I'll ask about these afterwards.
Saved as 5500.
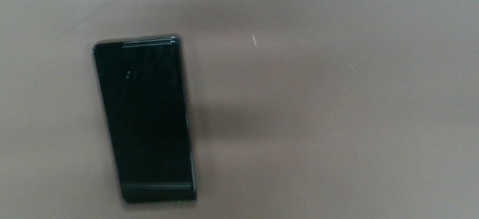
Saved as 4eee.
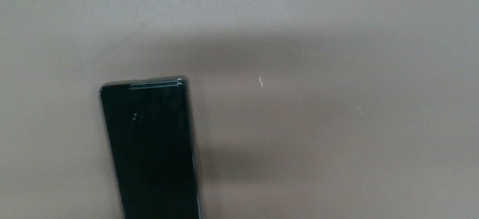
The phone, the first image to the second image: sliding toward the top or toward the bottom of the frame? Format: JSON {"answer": "toward the bottom"}
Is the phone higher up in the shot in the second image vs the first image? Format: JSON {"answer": "no"}
